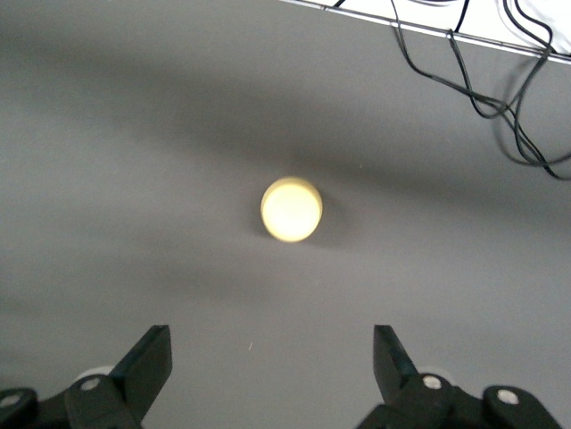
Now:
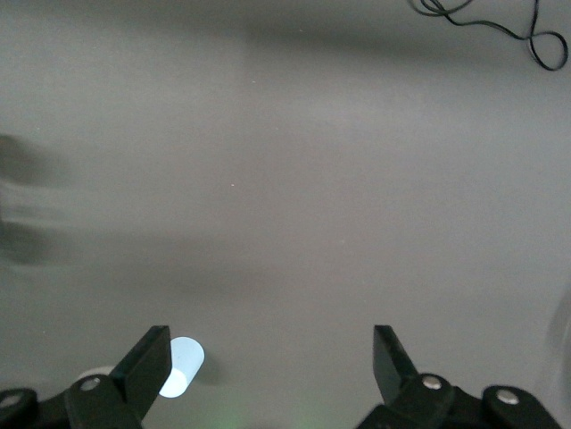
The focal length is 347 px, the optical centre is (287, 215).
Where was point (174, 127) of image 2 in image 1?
[187, 266]
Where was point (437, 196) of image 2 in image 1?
[516, 383]
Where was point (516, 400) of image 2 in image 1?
on the gripper
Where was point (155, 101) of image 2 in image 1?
[167, 231]
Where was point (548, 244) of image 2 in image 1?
out of view
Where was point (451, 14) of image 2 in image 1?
[551, 166]
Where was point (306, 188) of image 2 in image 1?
[347, 358]
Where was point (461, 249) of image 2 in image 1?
out of view
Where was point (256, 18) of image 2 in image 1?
[309, 145]
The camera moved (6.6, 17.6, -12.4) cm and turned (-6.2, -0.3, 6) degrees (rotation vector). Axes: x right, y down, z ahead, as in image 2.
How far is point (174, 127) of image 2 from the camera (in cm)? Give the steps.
In image 1: (187, 266)
Lens distortion: small
Without the rotation = (187, 266) rotated by (6.2, 0.3, -6) degrees = (194, 238)
Parallax in y = 238 − 127 = 111 px
Pixels from centre = 238 − 215 = 23 px
Depth = (focal length × move down − pixels from centre × move ahead) / parallax = (347 × 17.6 − 23 × (-12.4)) / 111 = (6107.2 − (-285.2)) / 111 = 6392.4 / 111 = 57.6 cm
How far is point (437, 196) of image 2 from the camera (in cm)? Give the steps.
In image 1: (516, 383)
Lens distortion: small
Without the rotation = (516, 383) rotated by (6.2, 0.3, -6) degrees = (523, 316)
Parallax in y = 316 − 196 = 120 px
Pixels from centre = 316 − 215 = 101 px
Depth = (focal length × move down − pixels from centre × move ahead) / parallax = (347 × 17.6 − 101 × (-12.4)) / 120 = (6107.2 − (-1252.4)) / 120 = 7359.6 / 120 = 61.3 cm
